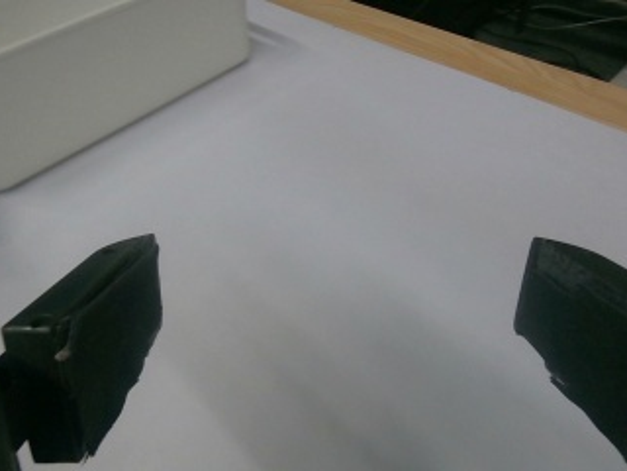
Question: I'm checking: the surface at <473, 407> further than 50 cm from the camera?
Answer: No

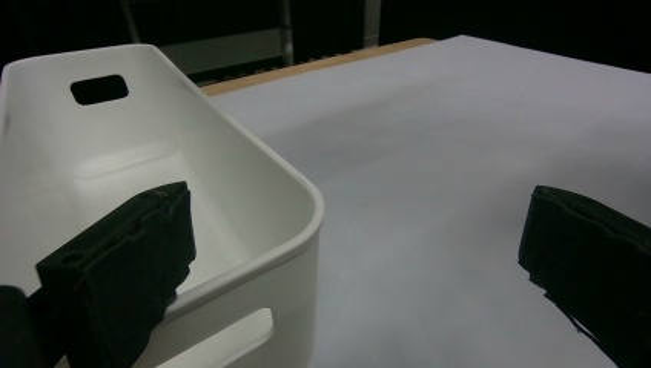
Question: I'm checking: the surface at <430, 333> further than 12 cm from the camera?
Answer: Yes

